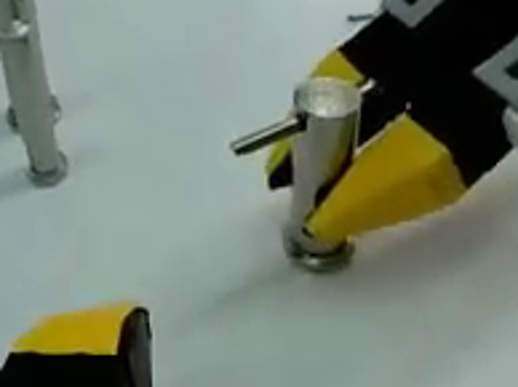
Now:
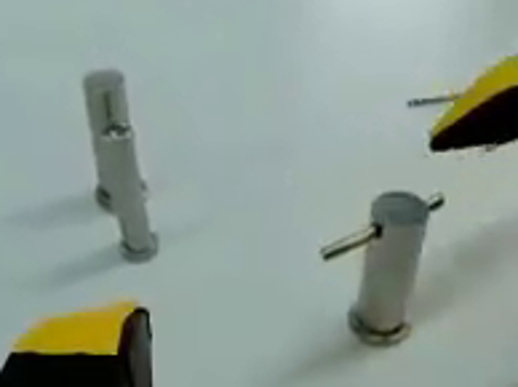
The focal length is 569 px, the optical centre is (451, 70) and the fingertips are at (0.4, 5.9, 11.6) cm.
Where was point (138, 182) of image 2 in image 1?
[47, 99]
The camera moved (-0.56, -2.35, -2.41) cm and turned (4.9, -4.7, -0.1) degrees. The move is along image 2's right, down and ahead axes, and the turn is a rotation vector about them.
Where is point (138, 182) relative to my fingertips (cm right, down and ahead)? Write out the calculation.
In image 1: (47, 99)
Lens distortion: too large to triangulate
Estimated depth ~ 20.0 cm
Right of the camera ~ -12.6 cm
Down from the camera ~ 4.5 cm
Offset = (right, down, depth) - fingertips = (-12.6, 4.5, 20.0) - (0.4, 5.9, 11.6) = (-13.0, -1.4, 8.4) cm
Is that point where the fingertips would close? no
